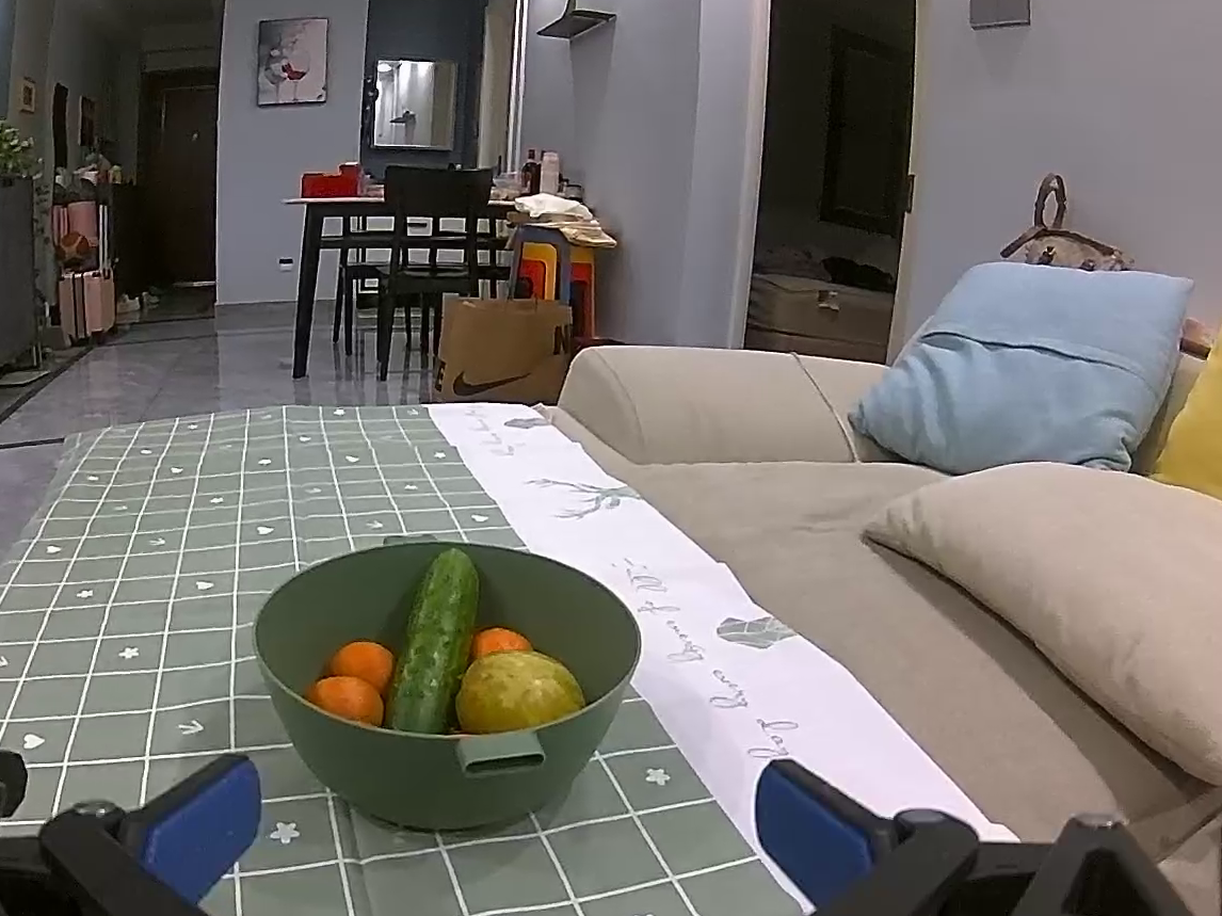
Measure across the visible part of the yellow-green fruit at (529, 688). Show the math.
Actual size ≈ 6.2 cm
Opposite edges: (456, 701), (577, 681)
Size in pixels = √((577 - 456)² + (701 - 681)²) = 123 px
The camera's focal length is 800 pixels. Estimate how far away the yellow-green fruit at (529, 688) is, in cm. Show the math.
Depth = focal length × actual size / size in pixels = 800 × 6.2 / 123 = 40.3 cm
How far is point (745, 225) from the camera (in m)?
2.398
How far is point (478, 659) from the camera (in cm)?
41.8
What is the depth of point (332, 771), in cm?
34.7
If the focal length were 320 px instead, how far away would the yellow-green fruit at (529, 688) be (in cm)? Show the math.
Depth = focal length × actual size / size in pixels = 320 × 6.2 / 123 = 16.1 cm
